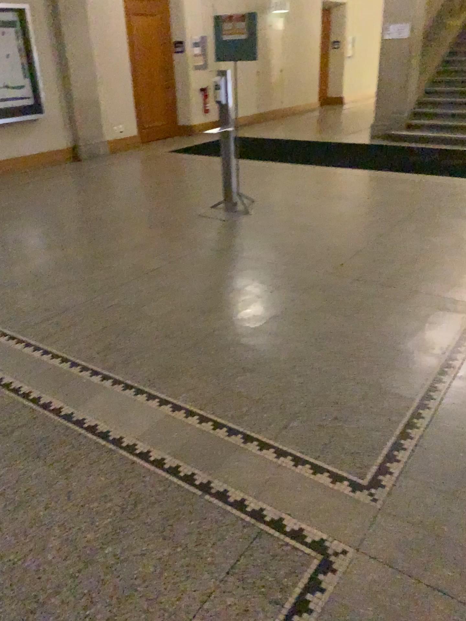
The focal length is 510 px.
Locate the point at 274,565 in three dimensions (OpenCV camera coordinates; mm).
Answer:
(135, 833, 1636)

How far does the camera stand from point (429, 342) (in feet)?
9.32

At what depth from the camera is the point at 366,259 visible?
4.02 metres

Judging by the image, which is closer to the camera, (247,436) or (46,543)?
(46,543)

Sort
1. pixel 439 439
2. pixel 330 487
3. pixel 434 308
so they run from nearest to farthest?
1. pixel 330 487
2. pixel 439 439
3. pixel 434 308

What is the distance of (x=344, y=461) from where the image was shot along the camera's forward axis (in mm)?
2039

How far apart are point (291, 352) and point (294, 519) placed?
1.14 m

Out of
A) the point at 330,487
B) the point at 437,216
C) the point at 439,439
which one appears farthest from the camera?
the point at 437,216

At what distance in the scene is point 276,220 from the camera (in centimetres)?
497

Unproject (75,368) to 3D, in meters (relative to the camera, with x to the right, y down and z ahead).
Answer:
(-0.83, 0.35, 2.73)

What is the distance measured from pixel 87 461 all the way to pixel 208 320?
1.30 metres

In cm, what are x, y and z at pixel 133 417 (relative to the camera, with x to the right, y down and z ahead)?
(-45, 52, 234)

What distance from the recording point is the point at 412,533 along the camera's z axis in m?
1.72

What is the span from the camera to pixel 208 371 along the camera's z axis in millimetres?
2672

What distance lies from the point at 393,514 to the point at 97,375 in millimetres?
1568

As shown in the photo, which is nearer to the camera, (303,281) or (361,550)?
(361,550)

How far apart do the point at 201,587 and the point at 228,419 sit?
811 millimetres

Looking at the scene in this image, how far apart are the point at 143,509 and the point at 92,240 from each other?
324 centimetres

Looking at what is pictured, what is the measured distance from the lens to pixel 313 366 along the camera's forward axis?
2680 mm

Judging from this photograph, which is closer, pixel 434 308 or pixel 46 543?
pixel 46 543

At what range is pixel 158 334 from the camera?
304 centimetres

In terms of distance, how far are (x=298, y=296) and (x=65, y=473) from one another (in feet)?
6.39

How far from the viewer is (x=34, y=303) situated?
139 inches
